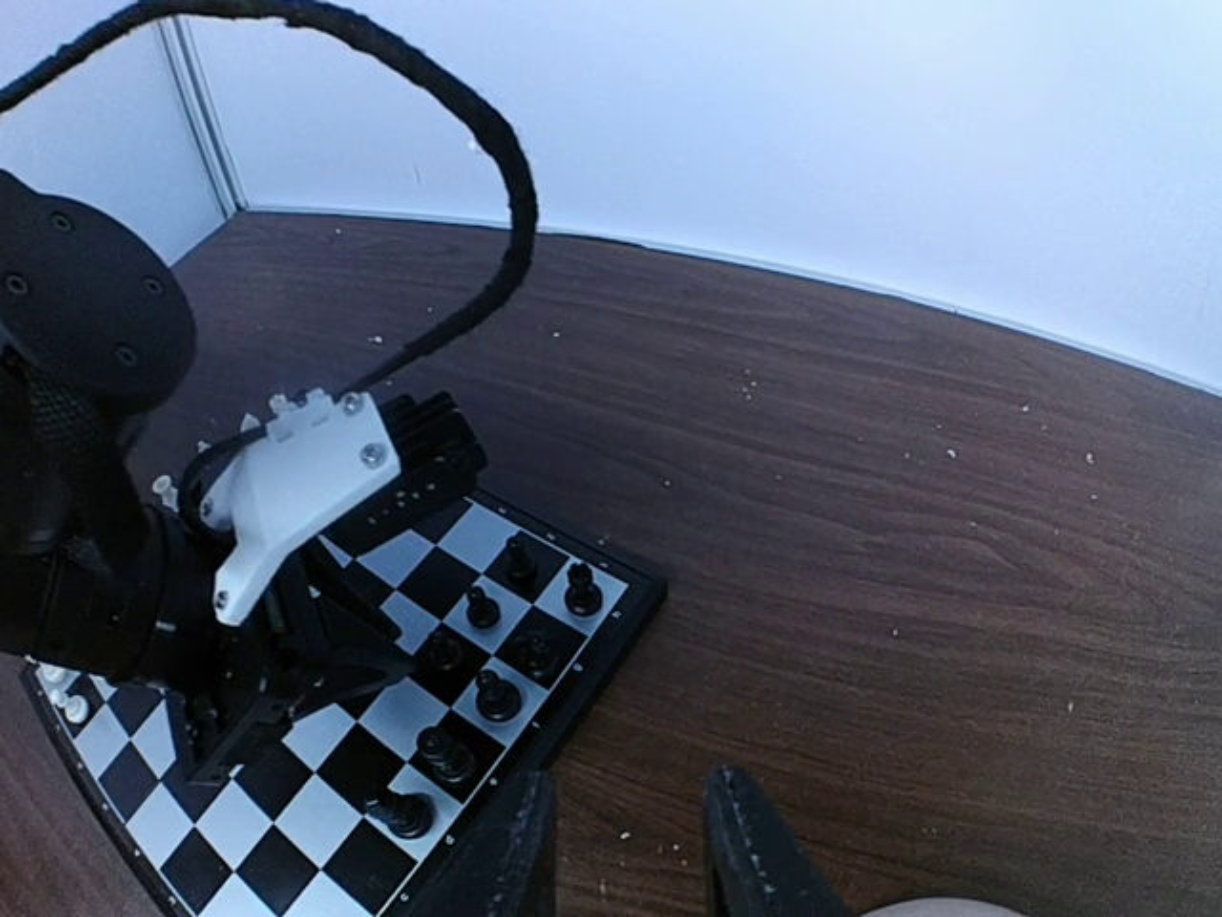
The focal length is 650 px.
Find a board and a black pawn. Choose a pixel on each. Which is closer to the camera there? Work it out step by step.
Board: at (277, 841), depth ≈ 21.9 cm
Black pawn: at (583, 597), depth ≈ 29.5 cm
Compare the depths: 21.9 < 29.5
Answer: board
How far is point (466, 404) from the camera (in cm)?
41.5
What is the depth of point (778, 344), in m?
0.443
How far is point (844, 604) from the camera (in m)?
0.310
